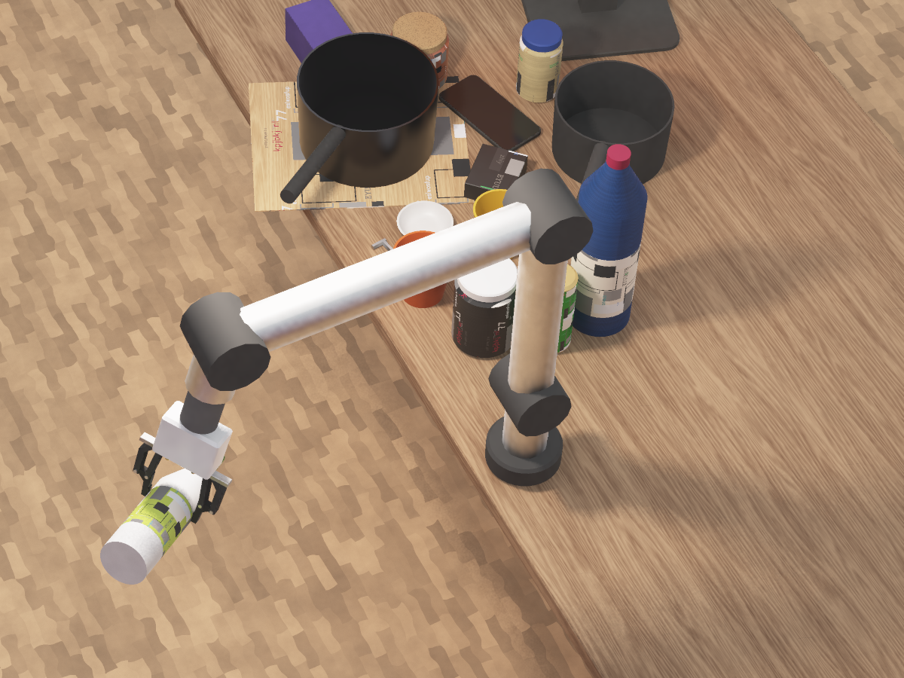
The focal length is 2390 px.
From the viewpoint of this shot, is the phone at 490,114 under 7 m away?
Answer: Yes
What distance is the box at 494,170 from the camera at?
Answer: 3.38 m
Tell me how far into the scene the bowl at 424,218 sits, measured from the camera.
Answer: 3.35 m
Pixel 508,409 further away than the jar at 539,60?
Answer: No
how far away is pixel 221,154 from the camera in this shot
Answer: 4.28 m
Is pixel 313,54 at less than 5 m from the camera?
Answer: Yes
